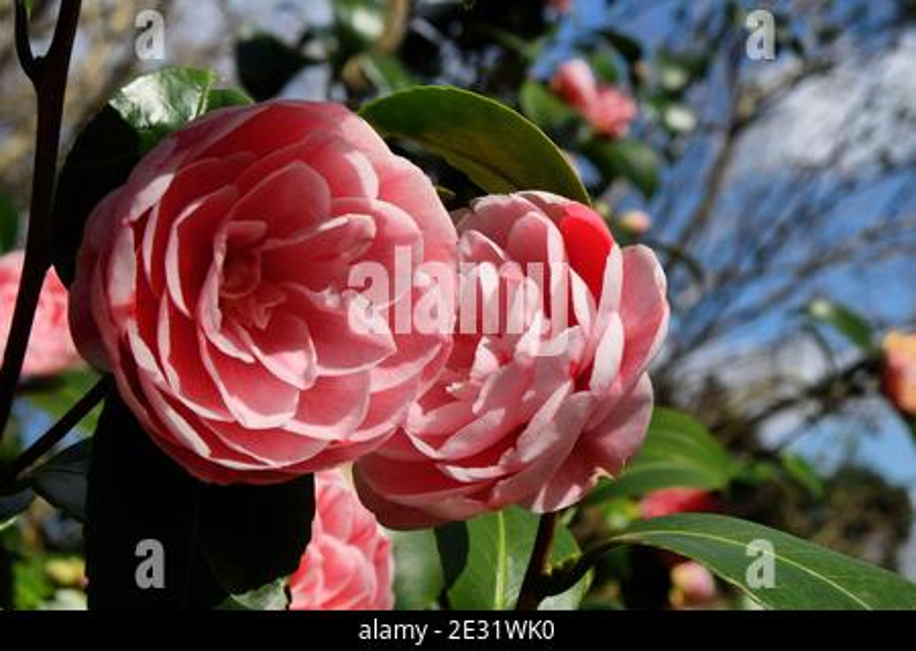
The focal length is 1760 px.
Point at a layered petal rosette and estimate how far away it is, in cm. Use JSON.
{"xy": [263, 291], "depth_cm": 39.4}
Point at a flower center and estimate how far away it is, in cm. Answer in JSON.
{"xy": [247, 277], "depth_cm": 39.1}
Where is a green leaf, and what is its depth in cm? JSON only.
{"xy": [182, 523], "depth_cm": 40.4}
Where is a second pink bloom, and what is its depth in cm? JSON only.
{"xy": [532, 371], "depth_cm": 38.8}
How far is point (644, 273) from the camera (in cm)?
40.4
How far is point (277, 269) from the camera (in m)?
0.395
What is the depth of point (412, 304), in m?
0.391
